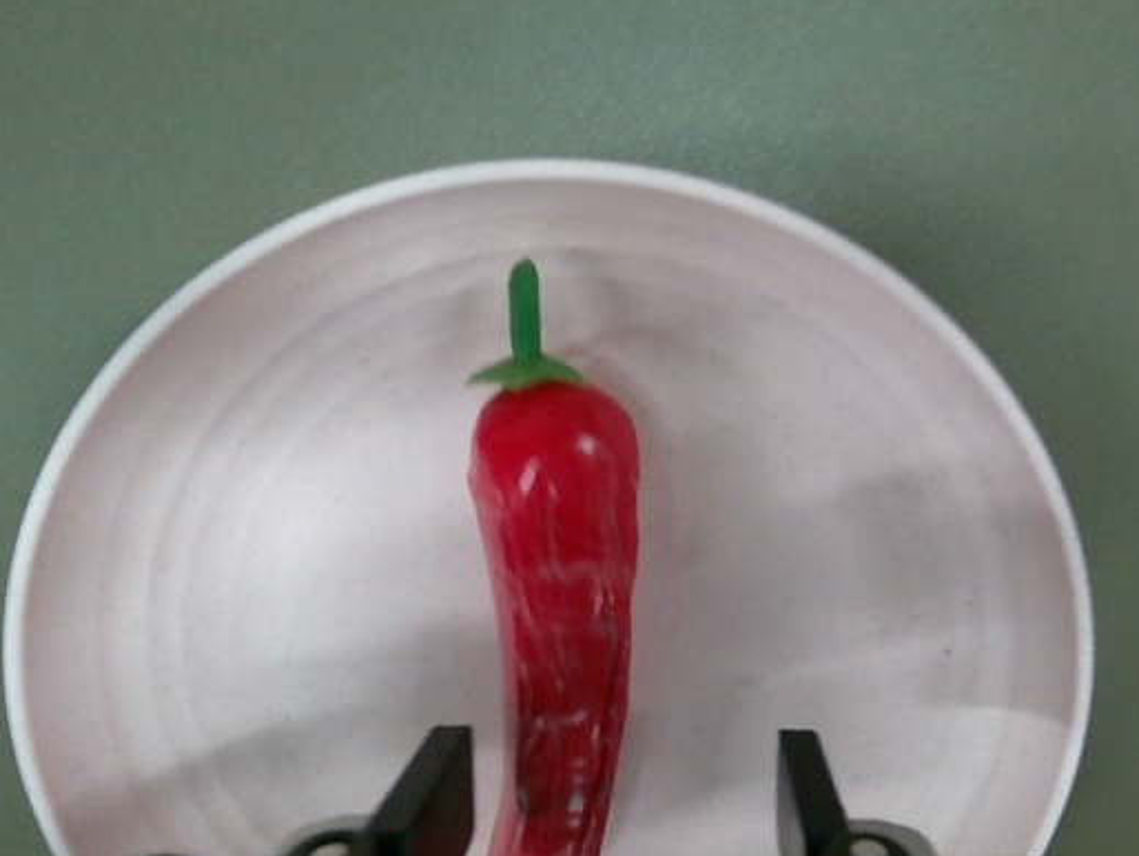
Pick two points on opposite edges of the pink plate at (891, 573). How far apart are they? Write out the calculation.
Physical size ≈ 18.6 cm
Edges: (31, 499), (1092, 627)
Size in pixels = √((1092 − 31)² + (627 − 499)²) = 1069 px
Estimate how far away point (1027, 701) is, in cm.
16.7
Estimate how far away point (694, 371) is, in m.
0.16
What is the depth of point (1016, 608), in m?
0.16
